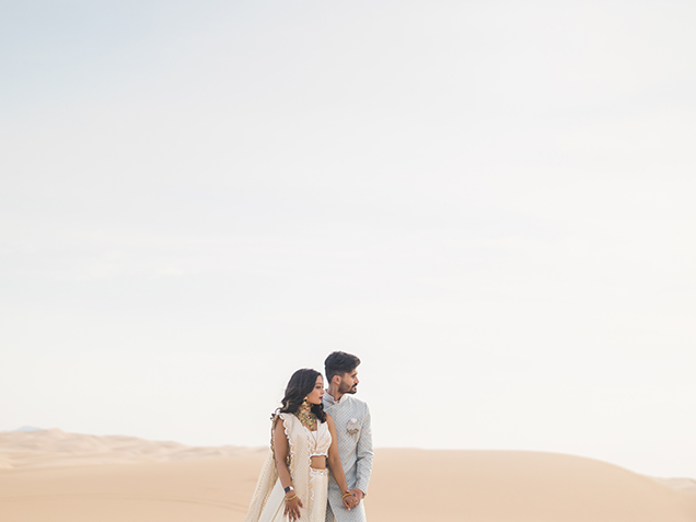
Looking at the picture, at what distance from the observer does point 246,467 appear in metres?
19.2

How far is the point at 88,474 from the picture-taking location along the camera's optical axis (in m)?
18.6

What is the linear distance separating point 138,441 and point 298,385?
46.7 m

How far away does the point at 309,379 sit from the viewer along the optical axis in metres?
6.17

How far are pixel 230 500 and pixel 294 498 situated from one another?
10499 millimetres

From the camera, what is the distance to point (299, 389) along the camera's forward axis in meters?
6.17

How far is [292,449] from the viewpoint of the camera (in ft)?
20.1

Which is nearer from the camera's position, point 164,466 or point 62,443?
point 164,466

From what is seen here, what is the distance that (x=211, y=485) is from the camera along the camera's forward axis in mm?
17152

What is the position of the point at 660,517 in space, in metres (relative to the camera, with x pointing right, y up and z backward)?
(6.44, -5.31, -16.76)

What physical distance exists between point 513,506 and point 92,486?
28.9 feet

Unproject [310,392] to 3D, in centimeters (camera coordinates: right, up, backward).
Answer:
(-29, -101, -613)

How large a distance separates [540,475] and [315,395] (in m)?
13.7

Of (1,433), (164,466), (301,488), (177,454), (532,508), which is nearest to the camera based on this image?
(301,488)

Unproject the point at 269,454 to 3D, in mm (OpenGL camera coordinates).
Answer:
(-630, -1564, -6424)

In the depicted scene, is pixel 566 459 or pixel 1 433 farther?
pixel 1 433

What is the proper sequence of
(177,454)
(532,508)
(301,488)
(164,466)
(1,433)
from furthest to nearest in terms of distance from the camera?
(1,433), (177,454), (164,466), (532,508), (301,488)

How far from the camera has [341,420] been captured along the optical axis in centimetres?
635

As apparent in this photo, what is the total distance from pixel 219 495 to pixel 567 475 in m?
7.96

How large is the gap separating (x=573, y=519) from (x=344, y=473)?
1124cm

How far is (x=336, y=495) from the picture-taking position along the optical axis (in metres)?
6.22

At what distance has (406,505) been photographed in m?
16.5

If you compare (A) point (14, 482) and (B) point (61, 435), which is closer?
(A) point (14, 482)
